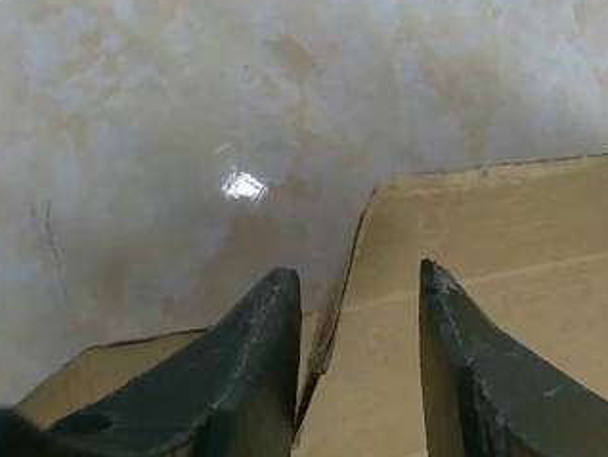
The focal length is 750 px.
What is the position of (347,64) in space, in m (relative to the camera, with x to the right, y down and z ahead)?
(0.018, -0.067, 0.301)

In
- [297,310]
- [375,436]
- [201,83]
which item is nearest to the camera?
[297,310]

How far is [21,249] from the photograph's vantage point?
25.4cm

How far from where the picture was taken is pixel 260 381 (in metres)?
0.093

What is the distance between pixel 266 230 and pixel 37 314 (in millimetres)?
83

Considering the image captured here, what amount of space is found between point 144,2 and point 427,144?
4.88 inches

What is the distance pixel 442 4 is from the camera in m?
0.319

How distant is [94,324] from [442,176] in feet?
0.502

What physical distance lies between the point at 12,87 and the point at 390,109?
142 millimetres

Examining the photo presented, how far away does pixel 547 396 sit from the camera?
0.082 metres

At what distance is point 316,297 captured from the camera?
0.913 feet

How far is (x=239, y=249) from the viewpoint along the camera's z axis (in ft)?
0.898

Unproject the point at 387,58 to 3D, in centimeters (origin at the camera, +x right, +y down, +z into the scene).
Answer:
(3.5, -7.1, 30.6)

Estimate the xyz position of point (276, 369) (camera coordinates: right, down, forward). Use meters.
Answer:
(-0.004, 0.020, 0.106)

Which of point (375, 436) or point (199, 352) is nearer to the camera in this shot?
point (199, 352)

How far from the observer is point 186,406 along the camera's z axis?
8.2 centimetres

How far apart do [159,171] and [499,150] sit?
0.142m

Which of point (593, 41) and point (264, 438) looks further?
point (593, 41)

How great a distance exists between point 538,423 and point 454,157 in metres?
0.241

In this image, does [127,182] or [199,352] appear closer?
[199,352]

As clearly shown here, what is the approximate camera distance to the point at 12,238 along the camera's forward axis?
253mm

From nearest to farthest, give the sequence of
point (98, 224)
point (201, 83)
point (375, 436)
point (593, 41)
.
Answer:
point (375, 436), point (98, 224), point (201, 83), point (593, 41)

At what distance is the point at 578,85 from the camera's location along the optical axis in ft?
1.087
